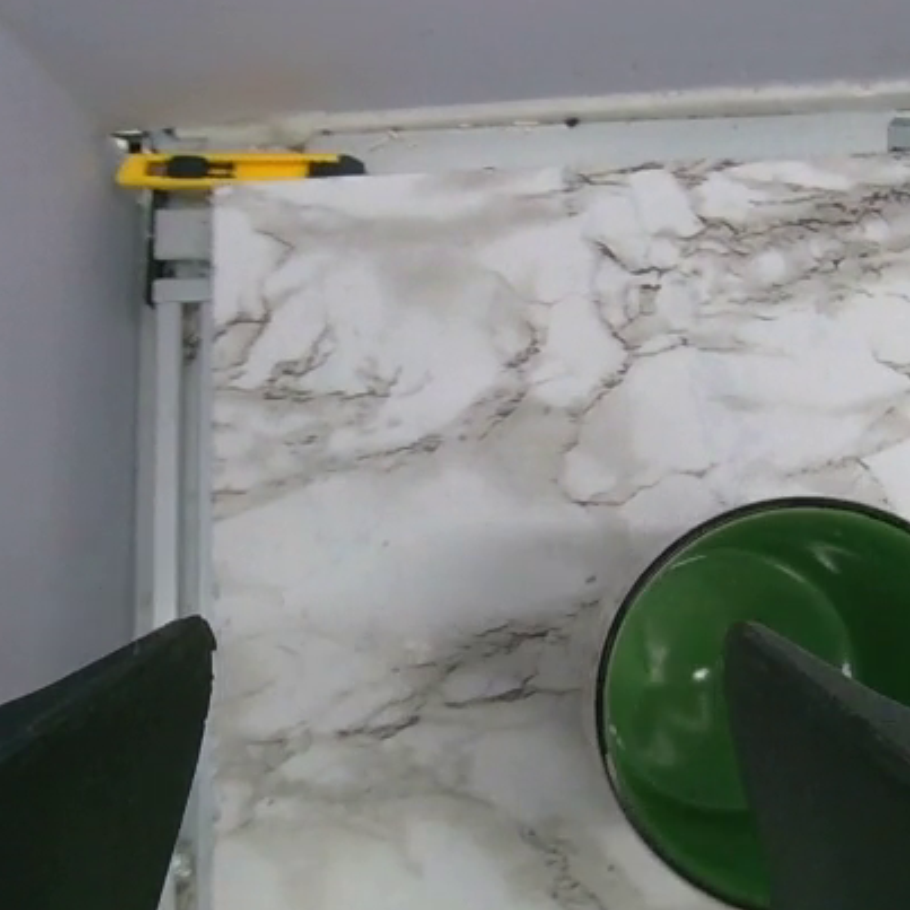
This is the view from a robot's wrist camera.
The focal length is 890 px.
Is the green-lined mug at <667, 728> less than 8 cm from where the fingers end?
no

